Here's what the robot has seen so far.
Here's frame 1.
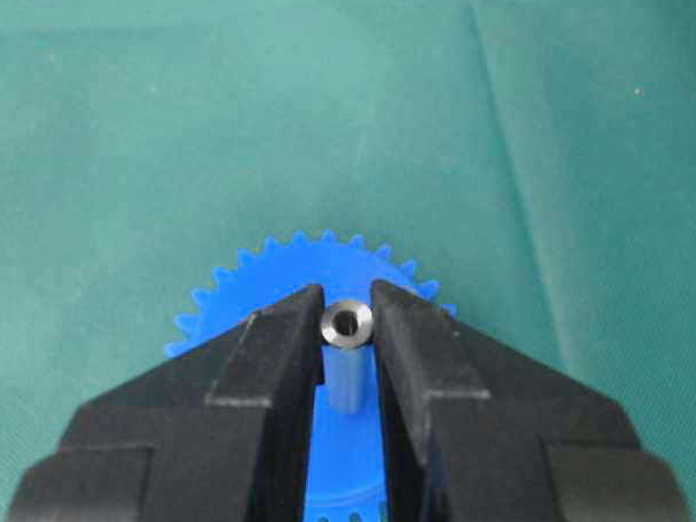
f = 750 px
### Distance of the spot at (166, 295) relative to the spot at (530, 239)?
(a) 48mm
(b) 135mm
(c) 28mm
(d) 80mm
(b)

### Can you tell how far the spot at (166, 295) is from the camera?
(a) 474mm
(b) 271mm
(b)

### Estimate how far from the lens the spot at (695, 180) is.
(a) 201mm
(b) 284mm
(b)

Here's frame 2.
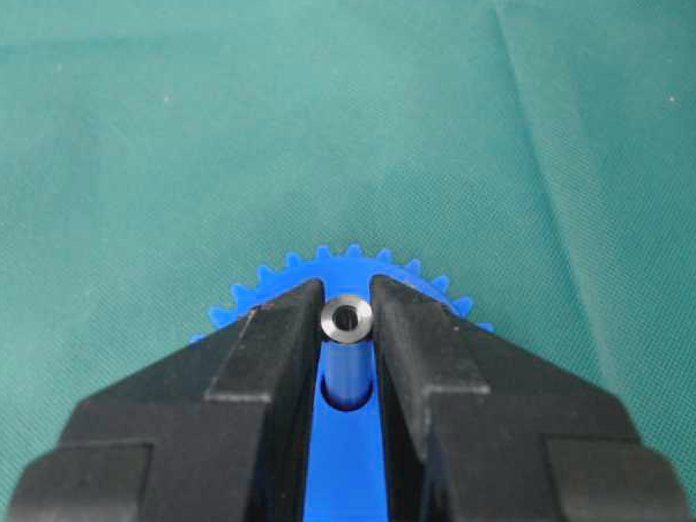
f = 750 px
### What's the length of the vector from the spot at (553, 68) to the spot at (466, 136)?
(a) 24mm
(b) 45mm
(b)

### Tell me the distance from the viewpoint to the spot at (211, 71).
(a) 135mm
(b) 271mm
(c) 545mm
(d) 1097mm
(b)

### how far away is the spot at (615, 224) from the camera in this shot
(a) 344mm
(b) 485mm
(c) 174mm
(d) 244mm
(d)

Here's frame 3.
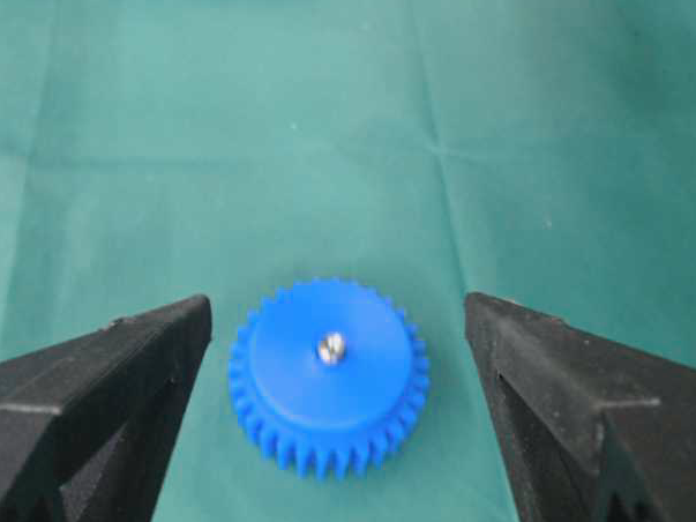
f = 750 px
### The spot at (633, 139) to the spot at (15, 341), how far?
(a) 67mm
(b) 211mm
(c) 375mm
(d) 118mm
(c)

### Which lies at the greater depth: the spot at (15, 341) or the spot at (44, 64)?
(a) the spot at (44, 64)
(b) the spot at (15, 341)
(a)

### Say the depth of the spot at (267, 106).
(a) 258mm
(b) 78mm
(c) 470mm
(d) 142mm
(c)

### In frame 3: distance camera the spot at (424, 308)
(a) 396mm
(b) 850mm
(a)

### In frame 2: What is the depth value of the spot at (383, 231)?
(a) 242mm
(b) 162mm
(a)

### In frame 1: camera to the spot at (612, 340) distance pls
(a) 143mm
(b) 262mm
(b)

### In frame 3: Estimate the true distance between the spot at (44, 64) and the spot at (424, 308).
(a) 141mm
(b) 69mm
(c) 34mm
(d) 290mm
(d)

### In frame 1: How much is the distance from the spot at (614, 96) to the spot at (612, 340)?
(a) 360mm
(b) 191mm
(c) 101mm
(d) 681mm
(c)

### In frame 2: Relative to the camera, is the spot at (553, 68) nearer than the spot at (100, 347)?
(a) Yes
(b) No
(b)

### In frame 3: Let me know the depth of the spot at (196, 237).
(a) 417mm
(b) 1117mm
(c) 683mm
(a)

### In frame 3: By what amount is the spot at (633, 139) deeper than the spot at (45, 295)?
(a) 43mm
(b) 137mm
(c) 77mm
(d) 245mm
(c)

